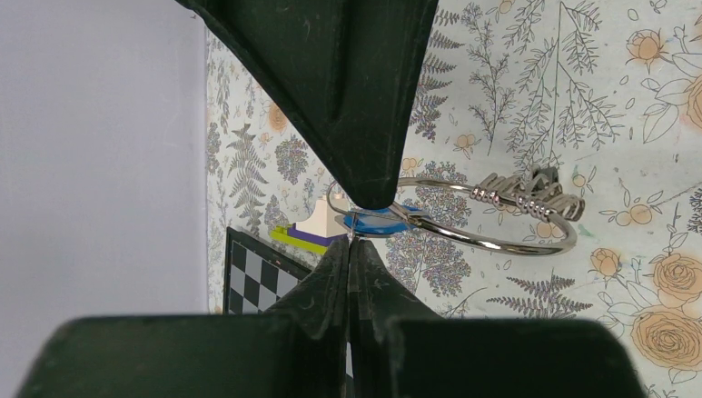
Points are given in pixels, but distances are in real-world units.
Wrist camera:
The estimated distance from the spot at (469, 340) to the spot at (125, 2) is 66.0 cm.
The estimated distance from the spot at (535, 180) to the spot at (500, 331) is 28.0 cm.
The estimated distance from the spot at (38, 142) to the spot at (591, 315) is 62.0 cm.
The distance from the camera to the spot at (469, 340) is 3.1 cm.
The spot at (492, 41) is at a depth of 29.8 cm.
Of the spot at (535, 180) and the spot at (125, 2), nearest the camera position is the spot at (535, 180).
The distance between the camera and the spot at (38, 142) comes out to 49.1 cm.
